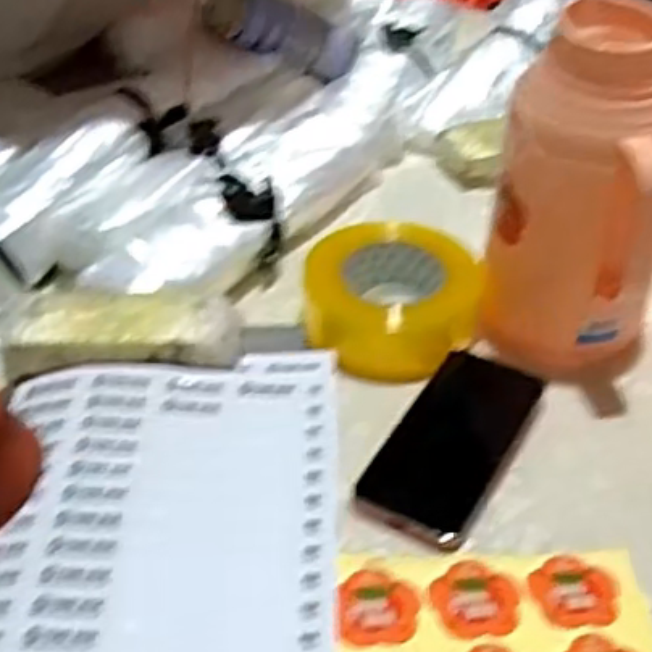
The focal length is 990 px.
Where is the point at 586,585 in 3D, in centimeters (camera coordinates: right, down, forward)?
(15.6, 15.5, 58.8)

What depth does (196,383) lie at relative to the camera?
67.0cm

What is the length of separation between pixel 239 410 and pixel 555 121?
28.8 cm

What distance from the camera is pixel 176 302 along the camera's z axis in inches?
28.18

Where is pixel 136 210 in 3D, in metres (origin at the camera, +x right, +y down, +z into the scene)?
(-0.148, -0.091, 0.792)

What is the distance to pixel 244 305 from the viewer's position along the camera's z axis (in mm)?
807

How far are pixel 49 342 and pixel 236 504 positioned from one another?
174 millimetres

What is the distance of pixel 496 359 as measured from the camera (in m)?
0.752

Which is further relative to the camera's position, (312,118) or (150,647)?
(312,118)

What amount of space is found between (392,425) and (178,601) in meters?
0.204

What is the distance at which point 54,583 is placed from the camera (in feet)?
1.801

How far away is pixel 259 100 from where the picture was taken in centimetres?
94.1

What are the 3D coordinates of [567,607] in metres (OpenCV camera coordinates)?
(0.140, 0.163, 0.571)

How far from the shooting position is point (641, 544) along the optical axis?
0.617 metres

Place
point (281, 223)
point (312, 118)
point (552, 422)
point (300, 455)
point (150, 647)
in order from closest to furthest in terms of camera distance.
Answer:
point (150, 647) → point (300, 455) → point (552, 422) → point (281, 223) → point (312, 118)

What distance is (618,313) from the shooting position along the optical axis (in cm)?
72.5

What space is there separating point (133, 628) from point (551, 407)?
32.8 cm

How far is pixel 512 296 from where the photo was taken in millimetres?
739

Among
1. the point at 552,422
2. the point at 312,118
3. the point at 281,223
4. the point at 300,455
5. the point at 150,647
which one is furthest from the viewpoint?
the point at 312,118

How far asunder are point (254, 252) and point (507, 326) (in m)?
0.209

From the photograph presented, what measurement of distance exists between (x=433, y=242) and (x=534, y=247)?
8.3cm

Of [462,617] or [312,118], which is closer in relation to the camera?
[462,617]

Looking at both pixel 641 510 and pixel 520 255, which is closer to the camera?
pixel 641 510
